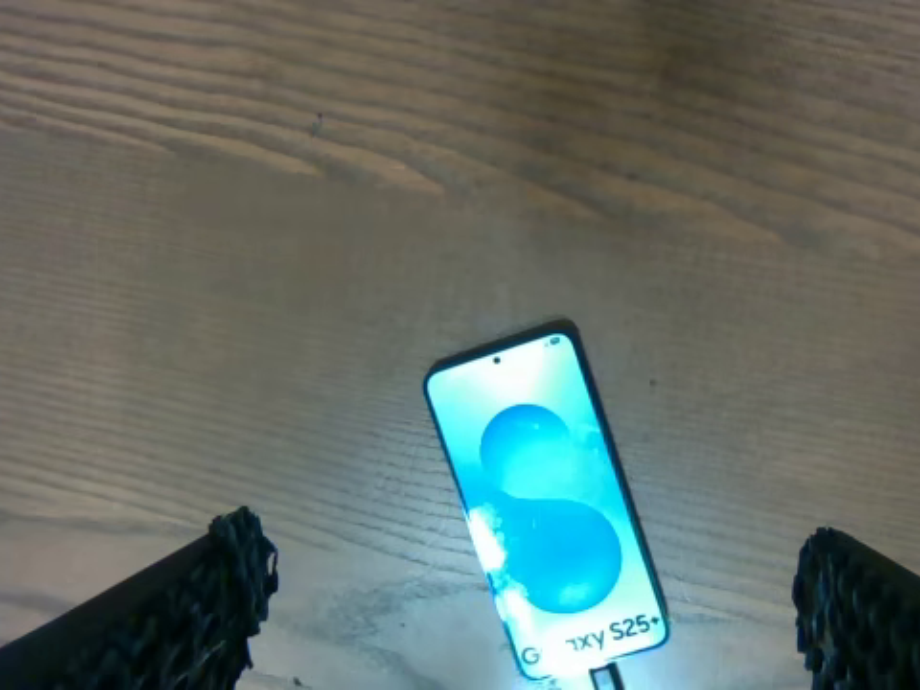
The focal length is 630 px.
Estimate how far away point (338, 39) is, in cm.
29.5
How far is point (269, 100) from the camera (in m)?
0.297
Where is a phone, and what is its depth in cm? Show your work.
Pixel: (562, 554)
Endpoints: (470, 528), (624, 479)
Size in the image = √((624 - 470)² + (528 - 479)²) = 162 px
Actual size ≈ 7.6 cm
Depth = focal length × actual size / size in the image = 630 × 7.6 / 162 = 29.6 cm
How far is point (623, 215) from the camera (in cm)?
29.3
